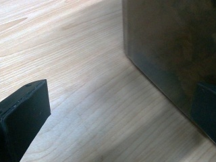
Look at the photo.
1. Figure out whether the spot at pixel x=133, y=88 or the spot at pixel x=94, y=154 is nearer the camera.
spot at pixel x=94, y=154
2. Can you tell how far the white-lidded rectangular plastic box at x=192, y=43 is from the camera? I need it in millimeters. Digits only.
93
3. Camera-to-spot at pixel x=97, y=104 range? I need it in millimeters. Digits only.
147
4. Estimate depth: the spot at pixel x=28, y=114. I need it in millimeters. Digits only.
69
5. Which of these is closer to the viewer: the spot at pixel x=215, y=9 or the spot at pixel x=19, y=31?
spot at pixel x=215, y=9
6. What is the Euclidean distance between the spot at pixel x=133, y=88 and the white-lidded rectangular plastic box at x=192, y=43? I need it in millimeters. Digits only.
75
7. depth from camera for the spot at pixel x=85, y=26
I need it in millimeters. Digits only.
203
